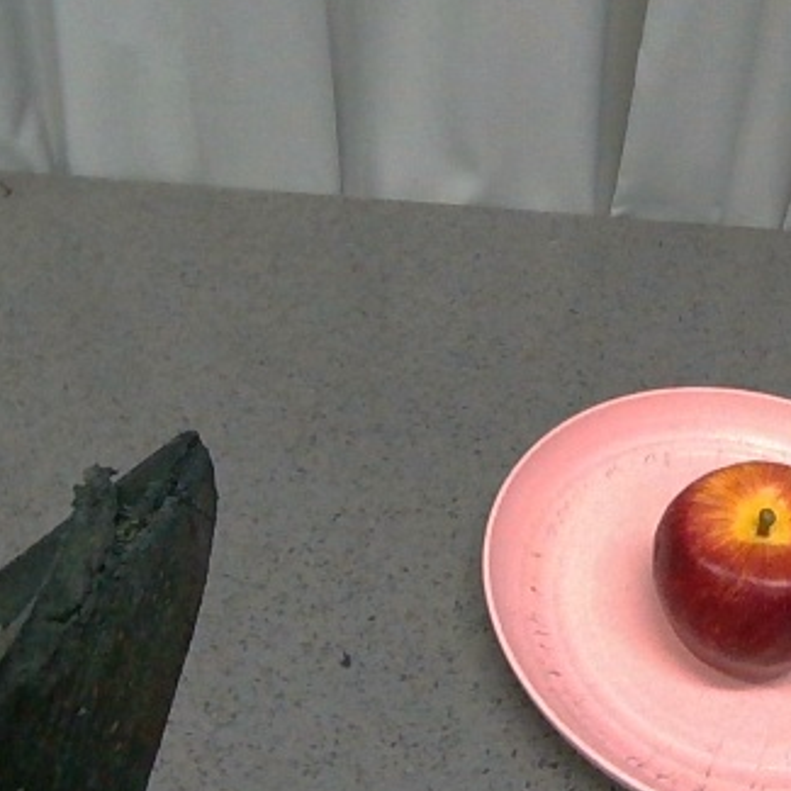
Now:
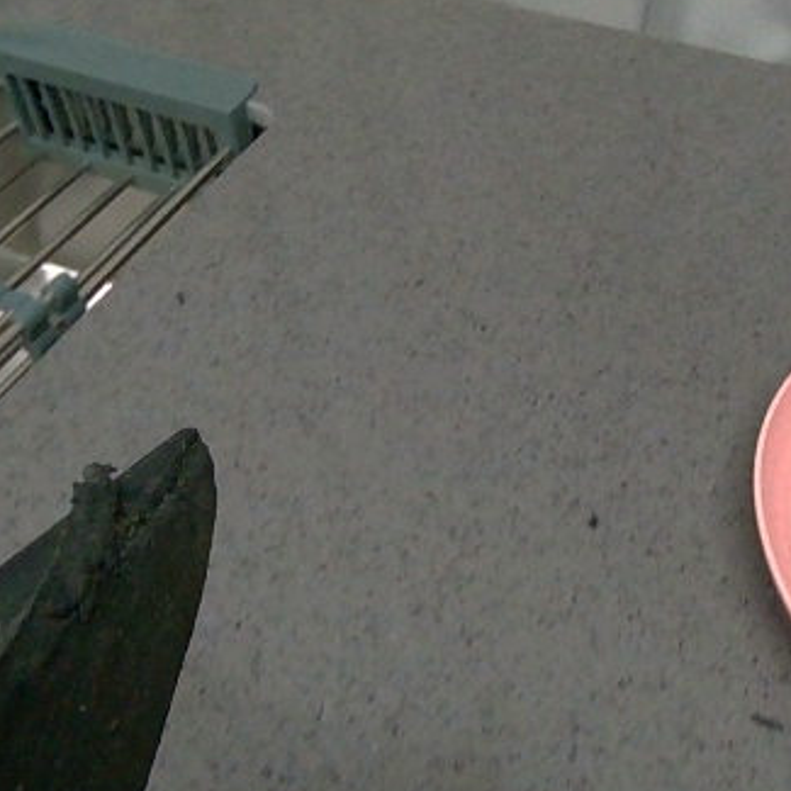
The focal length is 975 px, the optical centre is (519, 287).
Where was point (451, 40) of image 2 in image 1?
[155, 226]
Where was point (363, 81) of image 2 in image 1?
[68, 279]
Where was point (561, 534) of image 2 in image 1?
[316, 681]
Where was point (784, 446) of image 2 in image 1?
[511, 547]
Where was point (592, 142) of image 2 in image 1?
[304, 302]
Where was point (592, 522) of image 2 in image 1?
[345, 661]
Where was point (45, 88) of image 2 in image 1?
out of view
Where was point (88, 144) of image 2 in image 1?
out of view
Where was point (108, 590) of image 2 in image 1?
on the gripper
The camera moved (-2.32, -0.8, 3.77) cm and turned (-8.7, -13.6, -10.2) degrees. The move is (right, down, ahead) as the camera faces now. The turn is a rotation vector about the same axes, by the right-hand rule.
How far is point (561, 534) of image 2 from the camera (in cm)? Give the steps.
Match in image 1: (316, 681)
Lens distortion: small
Corrected for the turn = (316, 681) rotated by (8.7, 13.6, 10.2) degrees = (504, 491)
Parallax in x = 504 - 561 = -57 px
Pixels from centre = 504 - 519 = -15 px
Depth = (focal length * move right - pixels from centre * move ahead) / parallax = (975 * (-2.32) - (-15) * 3.77) / (-57) = (-2262 - (-56.55)) / (-57) = -2205.45 / (-57) = 38.7 cm
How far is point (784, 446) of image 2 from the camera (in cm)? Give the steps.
Match in image 1: (511, 547)
Lens distortion: small
Corrected for the turn = (511, 547) rotated by (8.7, 13.6, 10.2) degrees = (709, 413)
Parallax in x = 709 - 784 = -75 px
Pixels from centre = 709 - 519 = 190 px
Depth = (focal length * move right - pixels from centre * move ahead) / parallax = (975 * (-2.32) - 190 * 3.77) / (-75) = (-2262 - 716.3) / (-75) = -2978.3 / (-75) = 39.7 cm
